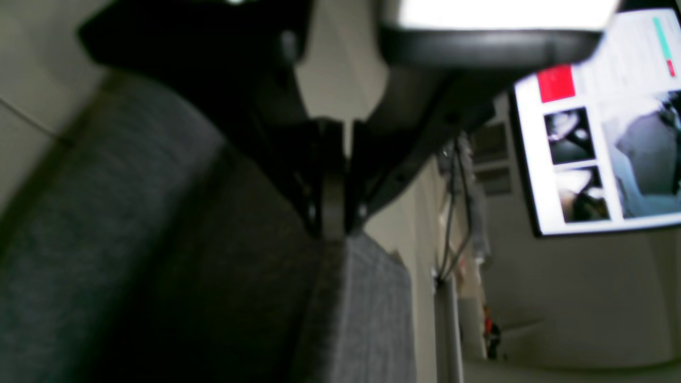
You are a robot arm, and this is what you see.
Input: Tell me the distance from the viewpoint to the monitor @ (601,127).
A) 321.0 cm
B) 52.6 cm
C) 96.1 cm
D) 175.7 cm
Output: B
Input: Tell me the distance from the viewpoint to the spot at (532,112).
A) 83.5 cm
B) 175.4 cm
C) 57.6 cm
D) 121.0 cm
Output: C
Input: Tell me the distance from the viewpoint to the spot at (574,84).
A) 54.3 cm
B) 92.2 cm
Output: A
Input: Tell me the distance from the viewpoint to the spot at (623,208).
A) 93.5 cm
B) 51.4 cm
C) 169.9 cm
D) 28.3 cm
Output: B
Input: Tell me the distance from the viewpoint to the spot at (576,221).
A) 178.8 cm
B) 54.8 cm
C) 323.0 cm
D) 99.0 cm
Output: B
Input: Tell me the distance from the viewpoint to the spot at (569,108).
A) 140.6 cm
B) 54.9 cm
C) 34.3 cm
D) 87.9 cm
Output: B
